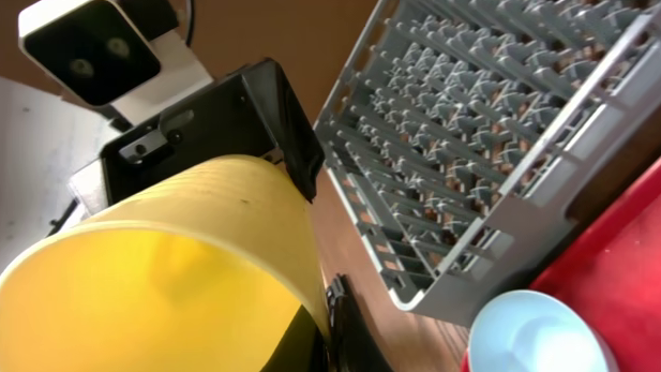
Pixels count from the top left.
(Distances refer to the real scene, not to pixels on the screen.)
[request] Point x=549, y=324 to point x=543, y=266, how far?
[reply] 2 inches
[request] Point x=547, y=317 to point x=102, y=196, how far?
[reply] 14 inches
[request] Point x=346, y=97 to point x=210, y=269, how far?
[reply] 23 inches
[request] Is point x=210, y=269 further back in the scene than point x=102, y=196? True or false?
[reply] False
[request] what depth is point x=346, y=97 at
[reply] 27 inches
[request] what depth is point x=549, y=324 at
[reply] 13 inches
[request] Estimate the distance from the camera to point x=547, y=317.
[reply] 13 inches
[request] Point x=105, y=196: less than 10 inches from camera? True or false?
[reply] True
